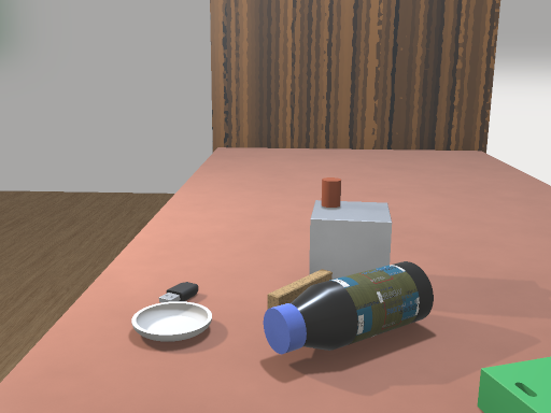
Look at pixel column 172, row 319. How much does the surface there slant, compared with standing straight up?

around 88 deg

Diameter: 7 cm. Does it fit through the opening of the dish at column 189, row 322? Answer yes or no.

no

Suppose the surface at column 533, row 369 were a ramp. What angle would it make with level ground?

around 0 deg

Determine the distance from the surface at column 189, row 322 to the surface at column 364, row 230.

around 16 cm

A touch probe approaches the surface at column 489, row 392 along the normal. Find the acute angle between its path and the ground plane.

around 0 deg

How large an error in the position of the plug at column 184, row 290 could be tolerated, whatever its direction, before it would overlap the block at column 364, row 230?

around 9 cm

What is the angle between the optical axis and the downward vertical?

around 76 deg

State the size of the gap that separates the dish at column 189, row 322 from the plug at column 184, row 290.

around 1 cm

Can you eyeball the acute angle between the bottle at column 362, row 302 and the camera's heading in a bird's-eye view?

around 55 deg

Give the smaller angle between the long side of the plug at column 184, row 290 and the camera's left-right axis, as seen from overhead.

around 61 deg

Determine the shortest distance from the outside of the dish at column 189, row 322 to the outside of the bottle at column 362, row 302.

around 5 cm

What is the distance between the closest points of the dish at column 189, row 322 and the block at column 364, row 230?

around 9 cm

